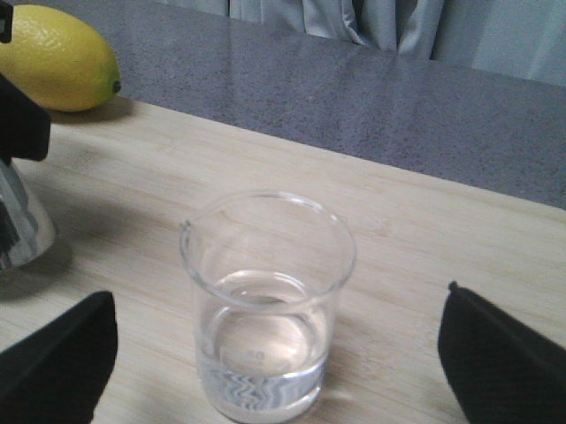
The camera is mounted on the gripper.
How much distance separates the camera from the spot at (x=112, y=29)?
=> 52.7 cm
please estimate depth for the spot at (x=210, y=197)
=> 23.3 cm
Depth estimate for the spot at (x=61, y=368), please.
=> 8.7 cm
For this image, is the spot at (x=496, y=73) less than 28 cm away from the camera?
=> no
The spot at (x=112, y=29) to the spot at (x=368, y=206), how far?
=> 43.9 cm
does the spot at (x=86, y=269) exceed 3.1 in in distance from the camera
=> yes
